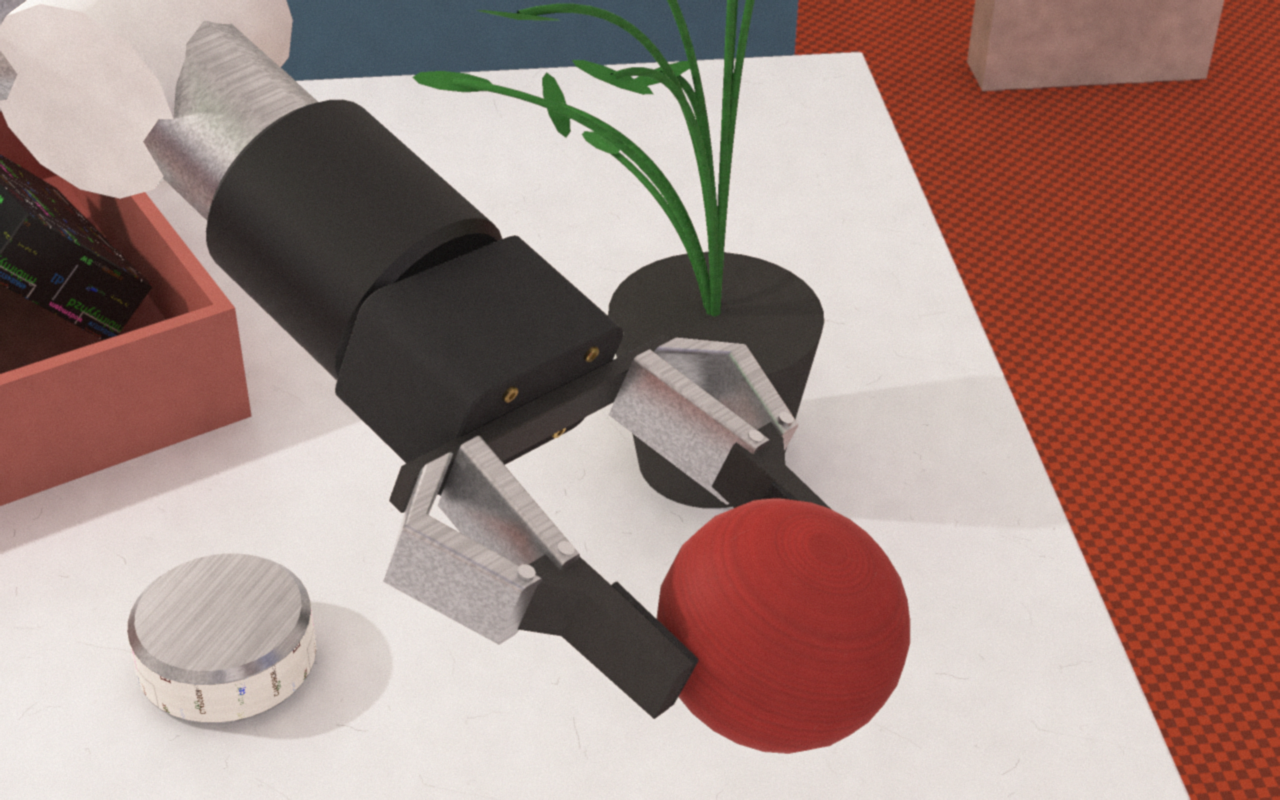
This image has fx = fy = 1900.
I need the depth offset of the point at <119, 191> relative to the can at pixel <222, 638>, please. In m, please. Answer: approx. -0.284 m
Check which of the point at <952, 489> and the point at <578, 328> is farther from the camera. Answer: the point at <952, 489>
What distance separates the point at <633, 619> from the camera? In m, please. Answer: approx. 0.483 m
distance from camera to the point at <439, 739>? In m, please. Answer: approx. 0.876 m
